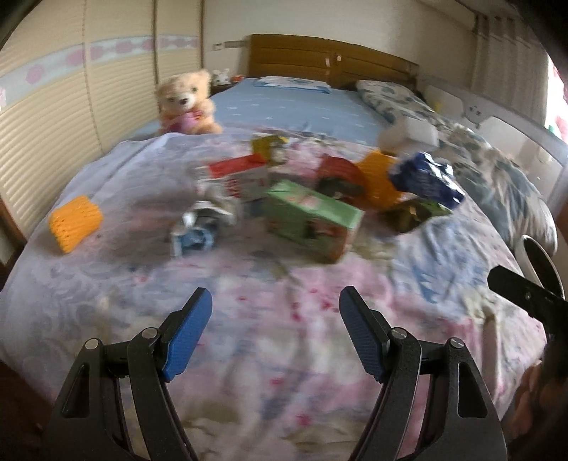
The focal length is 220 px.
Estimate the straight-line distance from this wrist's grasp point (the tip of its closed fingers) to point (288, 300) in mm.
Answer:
47

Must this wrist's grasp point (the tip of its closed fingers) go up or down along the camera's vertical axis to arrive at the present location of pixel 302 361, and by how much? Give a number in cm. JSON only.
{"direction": "down", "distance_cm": 5.6}

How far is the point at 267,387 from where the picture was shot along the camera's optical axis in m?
0.121

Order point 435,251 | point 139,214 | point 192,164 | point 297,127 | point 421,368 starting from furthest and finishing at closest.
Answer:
1. point 297,127
2. point 192,164
3. point 139,214
4. point 435,251
5. point 421,368

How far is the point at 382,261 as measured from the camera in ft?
0.662

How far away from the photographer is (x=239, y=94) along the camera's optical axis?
48.70 inches

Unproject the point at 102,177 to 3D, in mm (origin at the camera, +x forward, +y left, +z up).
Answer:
(317, 331, 108)

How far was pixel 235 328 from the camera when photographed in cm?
15.2

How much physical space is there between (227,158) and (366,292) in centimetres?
29.8

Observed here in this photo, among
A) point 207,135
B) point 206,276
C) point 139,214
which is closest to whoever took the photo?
point 206,276

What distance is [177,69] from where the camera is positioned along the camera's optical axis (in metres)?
1.524

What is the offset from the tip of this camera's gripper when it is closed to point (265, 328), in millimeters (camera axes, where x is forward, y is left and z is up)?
(23, 6, -36)

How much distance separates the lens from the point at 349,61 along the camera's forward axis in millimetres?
1589

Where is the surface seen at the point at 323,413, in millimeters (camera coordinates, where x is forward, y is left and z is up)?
(106, -33, -120)

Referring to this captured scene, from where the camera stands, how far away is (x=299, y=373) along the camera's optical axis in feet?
0.420

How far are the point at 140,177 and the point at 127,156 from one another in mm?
120

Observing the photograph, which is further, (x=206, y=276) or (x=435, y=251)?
(x=435, y=251)

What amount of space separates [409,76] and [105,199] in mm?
2615

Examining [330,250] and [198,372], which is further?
[330,250]

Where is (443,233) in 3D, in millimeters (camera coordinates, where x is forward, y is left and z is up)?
(235, -232, 0)

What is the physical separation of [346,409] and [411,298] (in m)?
0.117

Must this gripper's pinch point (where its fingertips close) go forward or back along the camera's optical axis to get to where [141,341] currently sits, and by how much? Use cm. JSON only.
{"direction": "back", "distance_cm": 6.7}

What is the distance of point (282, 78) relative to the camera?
5.637 feet

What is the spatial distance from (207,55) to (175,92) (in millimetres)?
2216

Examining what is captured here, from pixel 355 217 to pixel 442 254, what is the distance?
0.144 m

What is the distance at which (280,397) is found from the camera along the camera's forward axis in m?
0.115

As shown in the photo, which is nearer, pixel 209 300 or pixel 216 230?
pixel 209 300
